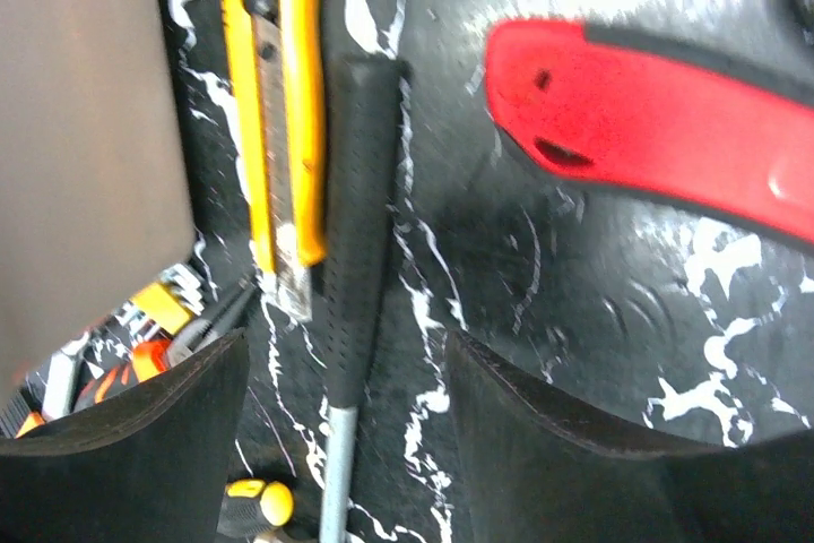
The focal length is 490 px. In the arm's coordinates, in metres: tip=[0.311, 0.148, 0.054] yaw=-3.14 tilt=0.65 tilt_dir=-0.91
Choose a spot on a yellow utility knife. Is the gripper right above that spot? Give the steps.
Yellow utility knife: pixel (271, 33)
Where the gripper would land: (372, 288)
Offset right in the image ≈ -0.029 m
Offset up in the image ≈ 0.085 m
Image right, in the arm's axes = (cos(yaw), sin(yaw)) = (cos(-3.14), sin(-3.14)) = (-1.000, -0.002)
Image up, in the arm's axes = (-sin(yaw), cos(yaw)) = (0.002, -1.000)
Move = offset right × image right + offset up × image up = -0.029 × (-1.000, -0.002) + 0.085 × (0.002, -1.000) = (0.029, -0.085) m
Target = tip + move = (0.311, 0.148) + (0.029, -0.085) = (0.340, 0.063) m
Length of the move = √(0.029² + (-0.085)²) = 0.090 m
Lined up (within 0.02 m)? 0.090 ≥ 0.02, so no
